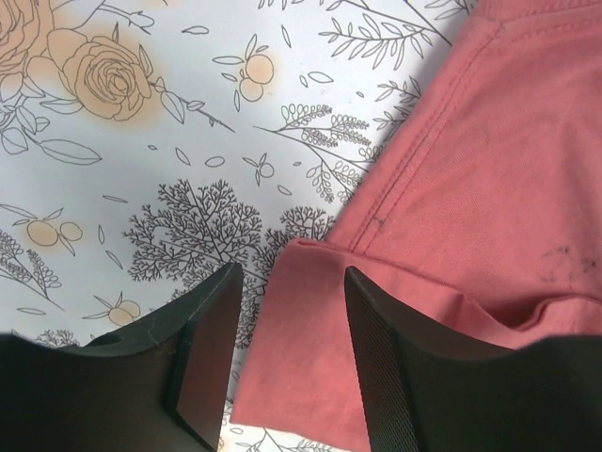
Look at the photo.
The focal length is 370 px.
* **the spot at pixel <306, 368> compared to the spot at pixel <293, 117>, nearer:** The spot at pixel <293, 117>
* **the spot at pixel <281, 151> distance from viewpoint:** 142 mm
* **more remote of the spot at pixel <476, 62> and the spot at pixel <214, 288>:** The spot at pixel <476, 62>
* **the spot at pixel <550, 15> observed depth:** 133 mm
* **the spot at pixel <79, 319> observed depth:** 162 mm
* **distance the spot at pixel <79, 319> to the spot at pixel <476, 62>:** 194 mm
